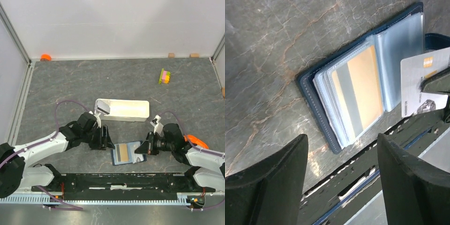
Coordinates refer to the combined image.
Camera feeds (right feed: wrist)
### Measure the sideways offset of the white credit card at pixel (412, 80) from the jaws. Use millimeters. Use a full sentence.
The arm's lateral step to align the jaws with the white credit card at pixel (412, 80) is 70 mm to the right.

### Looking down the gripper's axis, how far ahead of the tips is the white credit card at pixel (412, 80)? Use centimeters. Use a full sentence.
The white credit card at pixel (412, 80) lies ahead of the gripper tips, along the gripper axis, by 7 cm.

